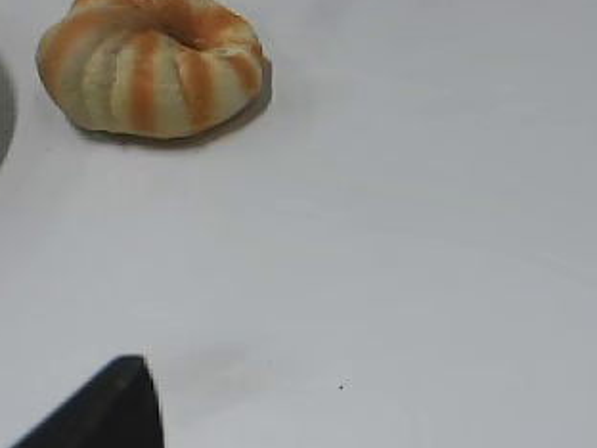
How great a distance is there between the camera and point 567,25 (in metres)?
0.495

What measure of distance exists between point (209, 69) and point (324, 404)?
0.570ft

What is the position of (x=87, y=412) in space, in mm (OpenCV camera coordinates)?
(-22, 20, 101)

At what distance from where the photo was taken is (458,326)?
391 mm

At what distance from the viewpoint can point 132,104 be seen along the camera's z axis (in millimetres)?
460

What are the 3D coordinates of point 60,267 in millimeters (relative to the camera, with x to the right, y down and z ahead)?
(-108, 20, 446)

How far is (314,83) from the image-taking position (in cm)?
49.6

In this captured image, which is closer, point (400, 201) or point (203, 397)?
point (203, 397)

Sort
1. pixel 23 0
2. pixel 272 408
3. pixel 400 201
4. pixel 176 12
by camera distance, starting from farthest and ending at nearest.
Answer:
1. pixel 23 0
2. pixel 176 12
3. pixel 400 201
4. pixel 272 408

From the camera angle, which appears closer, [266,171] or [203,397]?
[203,397]

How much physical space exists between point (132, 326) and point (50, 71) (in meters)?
0.136

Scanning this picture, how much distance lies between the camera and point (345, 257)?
42.2cm

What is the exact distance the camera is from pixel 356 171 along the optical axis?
0.454 meters

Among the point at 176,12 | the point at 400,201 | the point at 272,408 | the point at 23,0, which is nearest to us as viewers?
the point at 272,408

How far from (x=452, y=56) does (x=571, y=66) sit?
2.46 inches

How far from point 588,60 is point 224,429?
0.263m

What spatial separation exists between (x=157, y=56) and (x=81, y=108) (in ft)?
0.155

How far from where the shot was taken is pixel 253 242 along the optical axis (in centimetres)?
43.6

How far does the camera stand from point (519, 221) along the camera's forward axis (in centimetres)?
41.9

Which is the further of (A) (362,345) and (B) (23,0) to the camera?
(B) (23,0)

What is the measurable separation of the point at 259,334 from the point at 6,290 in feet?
0.398

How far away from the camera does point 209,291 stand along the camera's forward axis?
0.423 meters

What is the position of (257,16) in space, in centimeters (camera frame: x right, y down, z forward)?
(-2.3, -11.7, 53.6)
